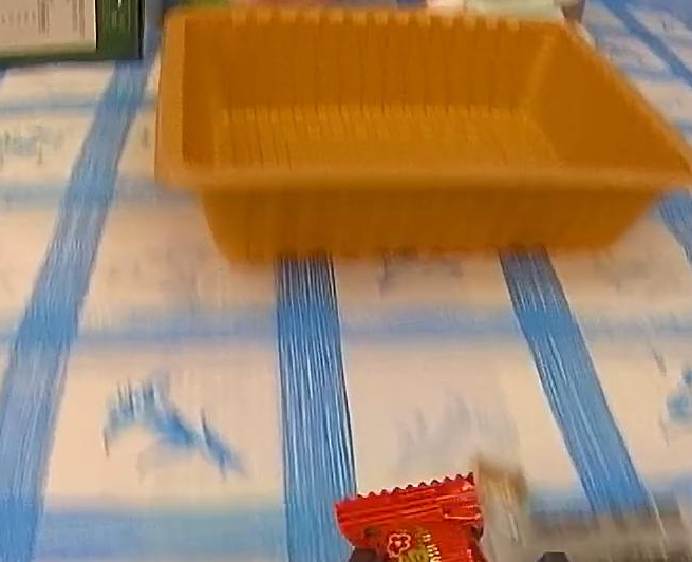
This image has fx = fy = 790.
> checking depth order, the point at [572, 273] or the point at [453, 422] nearer the camera?
the point at [453, 422]
> Depth estimate for the point at [686, 291], please. A rough figure will do.
397 mm
> What's the z-distance of the point at [654, 487] from the camera? A rough figure will do.
292 mm
> Camera-to-point at [296, 272] range? A rough figure will do.
384 mm
> Could you estimate how far the point at [155, 333] is from the camera? A rough figure will do.
345 mm
